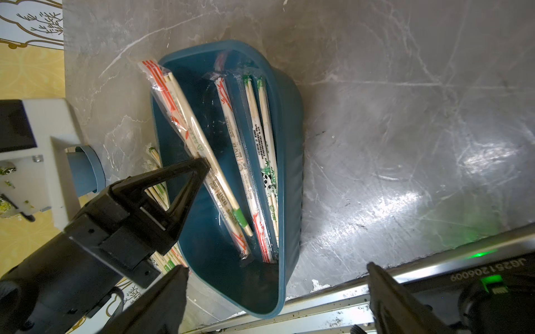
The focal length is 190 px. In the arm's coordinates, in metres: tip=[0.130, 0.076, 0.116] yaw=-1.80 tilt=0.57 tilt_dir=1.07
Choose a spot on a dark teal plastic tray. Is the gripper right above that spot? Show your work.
Dark teal plastic tray: pixel (251, 284)
Where the gripper would land: (332, 189)
Gap right in the picture ≈ -0.074 m
Gap up in the picture ≈ -0.123 m
Picture right, in the arm's axes = (cos(yaw), sin(yaw)) = (cos(-1.80), sin(-1.80)) = (-0.227, -0.974)
Picture up, in the arm's axes = (-sin(yaw), cos(yaw)) = (0.974, -0.227)
Move = gap right × picture right + gap up × picture up = -0.074 × (-0.227, -0.974) + (-0.123) × (0.974, -0.227) = (-0.103, 0.100) m
New position = tip + move = (0.130, 0.076) + (-0.103, 0.100) = (0.027, 0.176) m
Length of the move = √((-0.103)² + 0.100²) = 0.144 m
Lined up (within 0.02 m)? 0.144 ≥ 0.02, so no
